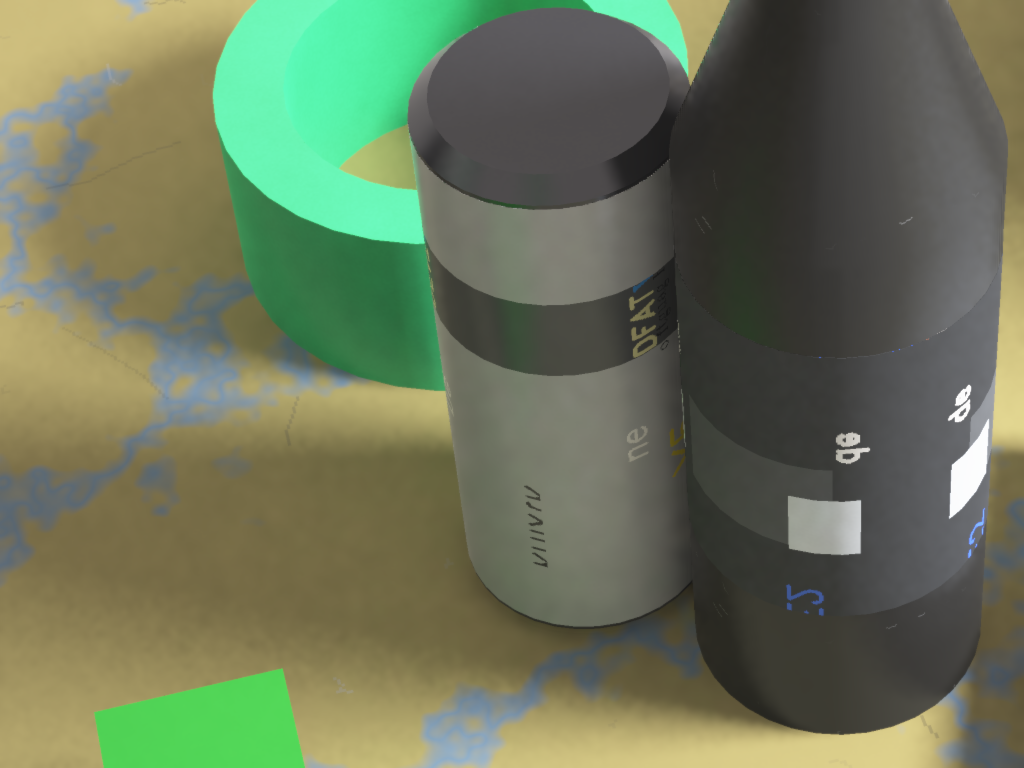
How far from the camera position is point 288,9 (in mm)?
724

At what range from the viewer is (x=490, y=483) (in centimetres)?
62.7

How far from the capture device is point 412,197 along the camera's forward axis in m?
0.679

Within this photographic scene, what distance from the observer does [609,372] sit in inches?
23.38

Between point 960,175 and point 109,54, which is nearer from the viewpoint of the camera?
point 960,175

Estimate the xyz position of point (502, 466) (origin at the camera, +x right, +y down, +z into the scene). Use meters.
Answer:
(-0.002, 0.016, 0.620)

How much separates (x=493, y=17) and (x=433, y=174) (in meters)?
0.181

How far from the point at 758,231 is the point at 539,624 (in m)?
0.152

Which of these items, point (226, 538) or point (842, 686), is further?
point (226, 538)

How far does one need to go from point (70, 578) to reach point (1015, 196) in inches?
9.39

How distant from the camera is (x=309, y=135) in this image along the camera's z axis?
736 mm

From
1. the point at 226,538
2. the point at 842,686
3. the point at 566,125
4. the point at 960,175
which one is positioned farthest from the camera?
the point at 226,538

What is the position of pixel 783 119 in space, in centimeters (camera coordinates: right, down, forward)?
(4.6, -4.4, 52.1)

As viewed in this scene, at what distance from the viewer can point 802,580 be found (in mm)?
598

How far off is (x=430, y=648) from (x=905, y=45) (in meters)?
0.199

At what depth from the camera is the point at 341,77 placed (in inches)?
29.15

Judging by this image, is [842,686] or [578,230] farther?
[842,686]

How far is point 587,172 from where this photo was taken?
21.99 inches

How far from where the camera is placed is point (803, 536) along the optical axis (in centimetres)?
58.8

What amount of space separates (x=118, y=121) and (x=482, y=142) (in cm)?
23.0

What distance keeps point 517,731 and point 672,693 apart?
0.033m

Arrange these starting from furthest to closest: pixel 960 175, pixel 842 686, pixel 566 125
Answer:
pixel 842 686, pixel 566 125, pixel 960 175

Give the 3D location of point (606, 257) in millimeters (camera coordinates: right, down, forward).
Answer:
(17, -23, 571)
